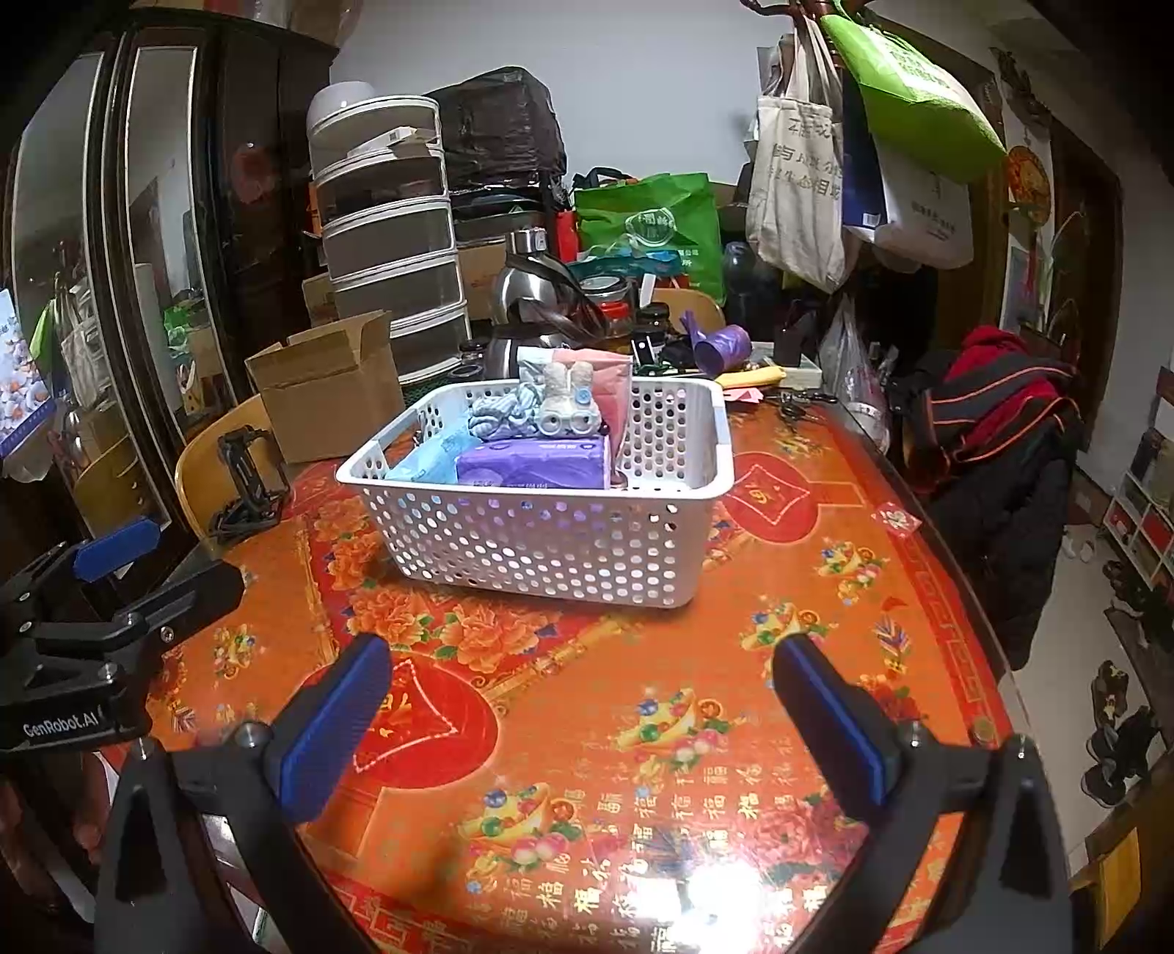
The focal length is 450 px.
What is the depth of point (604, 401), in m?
0.439
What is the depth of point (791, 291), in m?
1.022
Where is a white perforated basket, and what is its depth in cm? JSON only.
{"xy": [544, 544], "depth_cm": 31.1}
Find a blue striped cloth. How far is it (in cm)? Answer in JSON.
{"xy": [500, 415], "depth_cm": 38.1}
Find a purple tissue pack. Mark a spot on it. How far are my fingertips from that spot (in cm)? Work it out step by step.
Where the fingertips would meet: at (585, 627), depth ≈ 12.9 cm
Purple tissue pack: at (533, 463), depth ≈ 35.2 cm
Forward = object depth − fingertip depth = 35.2 − 12.9 = 22.3 cm
Right of the fingertips ≈ -3.9 cm
Down from the fingertips ≈ -6.8 cm
Total distance = √(forward² + right² + down²) = √(22.3² + (-3.9)² + (-6.8)²) = 23.6 cm
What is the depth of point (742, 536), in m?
0.413
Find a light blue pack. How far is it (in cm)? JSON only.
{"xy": [434, 459], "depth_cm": 40.7}
